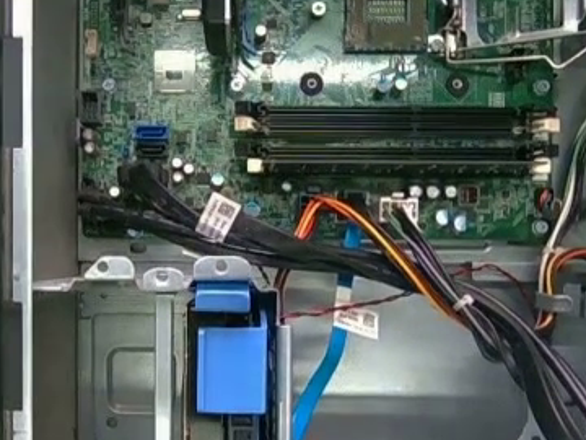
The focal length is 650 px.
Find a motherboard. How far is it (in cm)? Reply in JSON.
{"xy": [266, 57], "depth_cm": 33.3}
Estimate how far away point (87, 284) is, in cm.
20.2
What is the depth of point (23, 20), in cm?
18.6
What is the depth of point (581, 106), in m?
0.340
